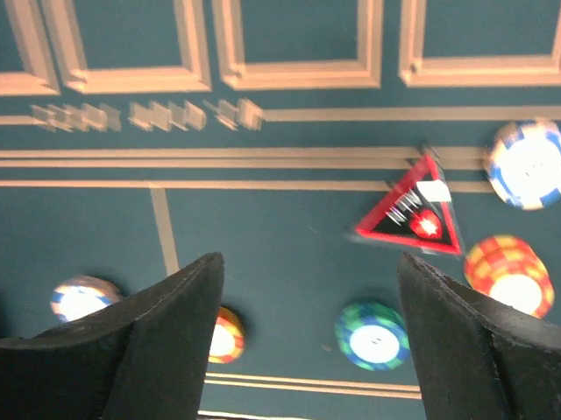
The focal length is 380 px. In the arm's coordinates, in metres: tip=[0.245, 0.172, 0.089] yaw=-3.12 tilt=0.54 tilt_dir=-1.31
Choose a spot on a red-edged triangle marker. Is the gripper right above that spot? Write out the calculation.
Red-edged triangle marker: at (409, 220)
Going straight down, the gripper lands at: (328, 219)
Error right in the picture ≈ 0.047 m
Error up in the picture ≈ 0.003 m
Picture right, in the arm's axes = (cos(yaw), sin(yaw)) = (cos(-3.12), sin(-3.12)) = (-1.000, -0.022)
Picture up, in the arm's axes = (-sin(yaw), cos(yaw)) = (0.022, -1.000)
Move = error right * picture right + error up * picture up = 0.047 * (-1.000, -0.022) + 0.003 * (0.022, -1.000) = (-0.047, -0.004) m
New position = tip + move = (0.245, 0.172) + (-0.047, -0.004) = (0.198, 0.168) m
Distance to move = sqrt((-0.047)^2 + (-0.004)^2) = 0.047 m
Lined up (within 0.02 m)? 0.047 >= 0.02, so no
